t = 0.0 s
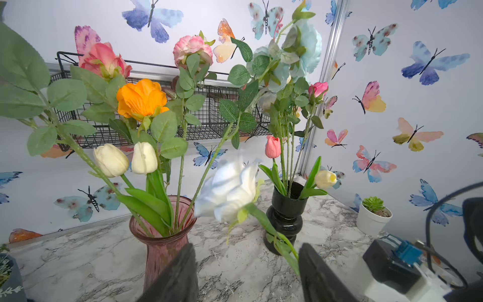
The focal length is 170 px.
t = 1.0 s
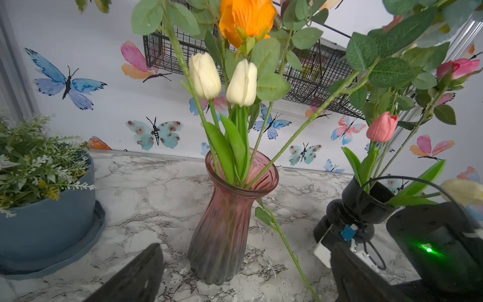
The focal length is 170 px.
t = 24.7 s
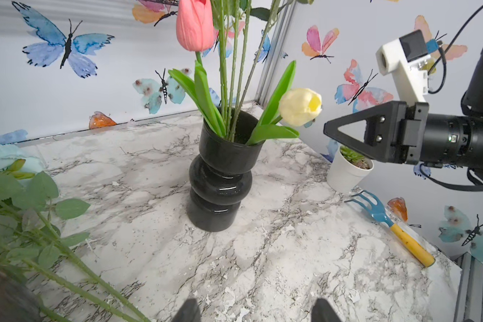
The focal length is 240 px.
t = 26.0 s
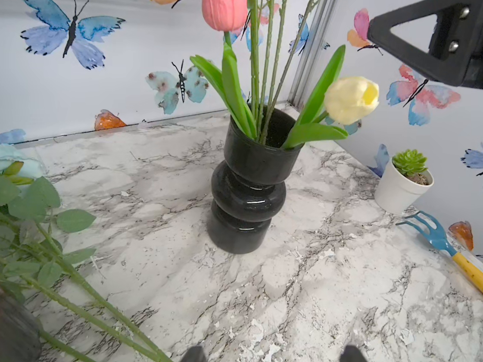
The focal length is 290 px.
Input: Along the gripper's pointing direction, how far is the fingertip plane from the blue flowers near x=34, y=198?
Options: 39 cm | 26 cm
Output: 26 cm
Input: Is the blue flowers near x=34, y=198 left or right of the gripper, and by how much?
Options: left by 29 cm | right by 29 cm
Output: left by 29 cm
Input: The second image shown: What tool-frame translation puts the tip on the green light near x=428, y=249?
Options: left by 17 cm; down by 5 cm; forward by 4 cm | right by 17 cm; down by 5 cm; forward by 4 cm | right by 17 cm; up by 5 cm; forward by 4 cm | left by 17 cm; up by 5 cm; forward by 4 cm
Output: right by 17 cm; down by 5 cm; forward by 4 cm
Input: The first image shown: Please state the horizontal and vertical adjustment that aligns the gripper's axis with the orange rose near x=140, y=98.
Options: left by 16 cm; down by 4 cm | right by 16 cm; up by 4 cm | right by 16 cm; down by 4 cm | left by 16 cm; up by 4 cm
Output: left by 16 cm; up by 4 cm
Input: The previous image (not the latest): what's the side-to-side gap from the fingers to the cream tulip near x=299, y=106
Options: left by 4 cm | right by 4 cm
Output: right by 4 cm
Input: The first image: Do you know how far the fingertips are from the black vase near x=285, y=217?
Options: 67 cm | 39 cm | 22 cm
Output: 39 cm
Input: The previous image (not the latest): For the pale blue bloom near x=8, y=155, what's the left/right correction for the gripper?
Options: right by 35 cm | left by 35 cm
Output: left by 35 cm
